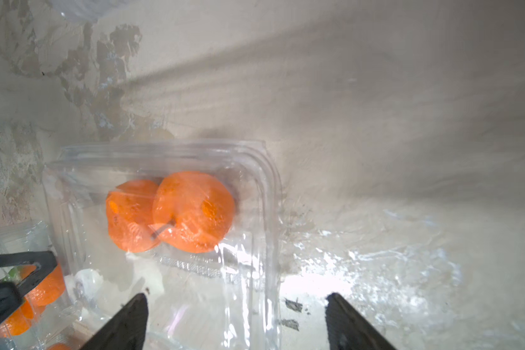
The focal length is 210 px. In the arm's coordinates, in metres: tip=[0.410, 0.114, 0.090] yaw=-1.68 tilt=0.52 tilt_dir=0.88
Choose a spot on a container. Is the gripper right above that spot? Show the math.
Container: at (212, 291)
Spot straight below the gripper: (281, 243)
Offset right in the image ≈ -0.063 m
Offset up in the image ≈ -0.059 m
Image right, in the arm's axes = (cos(yaw), sin(yaw)) = (cos(-1.68), sin(-1.68)) = (-0.109, -0.994)
Image up, in the arm's axes = (-sin(yaw), cos(yaw)) = (0.994, -0.109)
Move = offset right × image right + offset up × image up = -0.063 × (-0.109, -0.994) + (-0.059) × (0.994, -0.109) = (-0.052, 0.069) m
New position = tip + move = (0.410, 0.114) + (-0.052, 0.069) = (0.358, 0.183) m
Distance to move = √((-0.052)² + 0.069²) = 0.086 m
Lined up (within 0.02 m)? 0.086 ≥ 0.02, so no
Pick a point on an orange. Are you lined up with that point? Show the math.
Orange: at (193, 201)
Spot straight below the gripper: (281, 243)
Offset right in the image ≈ -0.052 m
Offset up in the image ≈ 0.033 m
Image right, in the arm's axes = (cos(yaw), sin(yaw)) = (cos(-1.68), sin(-1.68)) = (-0.109, -0.994)
Image up, in the arm's axes = (-sin(yaw), cos(yaw)) = (0.994, -0.109)
Move = offset right × image right + offset up × image up = -0.052 × (-0.109, -0.994) + 0.033 × (0.994, -0.109) = (0.038, 0.048) m
New position = tip + move = (0.410, 0.114) + (0.038, 0.048) = (0.448, 0.162) m
Distance to move = √(0.038² + 0.048²) = 0.061 m
Lined up (within 0.02 m)? 0.061 ≥ 0.02, so no
